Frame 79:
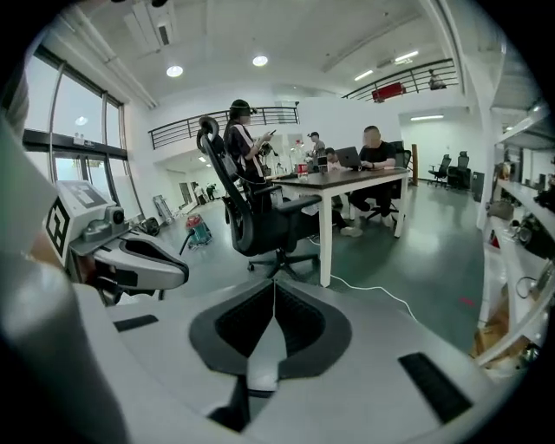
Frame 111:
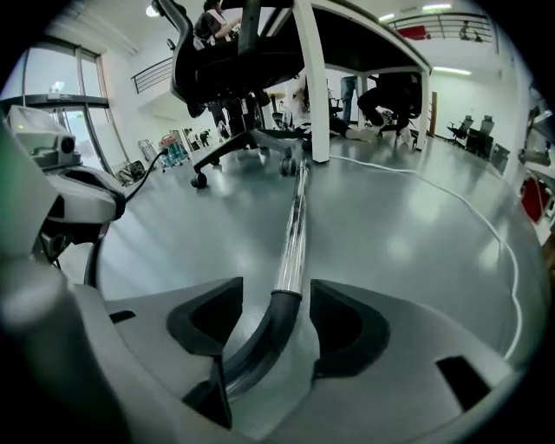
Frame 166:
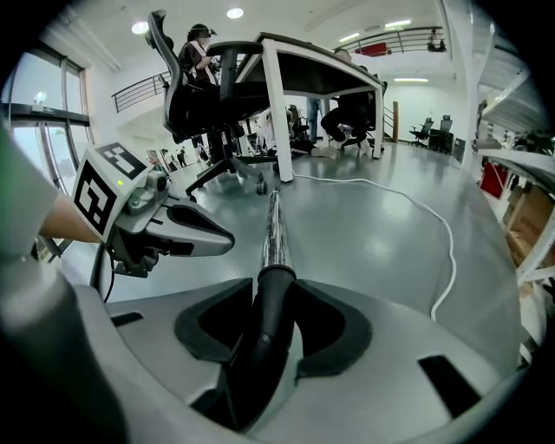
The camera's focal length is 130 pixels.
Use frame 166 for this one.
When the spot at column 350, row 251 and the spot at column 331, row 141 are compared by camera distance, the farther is the spot at column 331, row 141.
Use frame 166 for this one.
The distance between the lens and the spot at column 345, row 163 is ninety-seven centimetres.
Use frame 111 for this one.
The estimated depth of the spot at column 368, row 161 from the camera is fifty centimetres.
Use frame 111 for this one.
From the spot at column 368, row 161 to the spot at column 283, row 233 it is fifty-six centimetres.
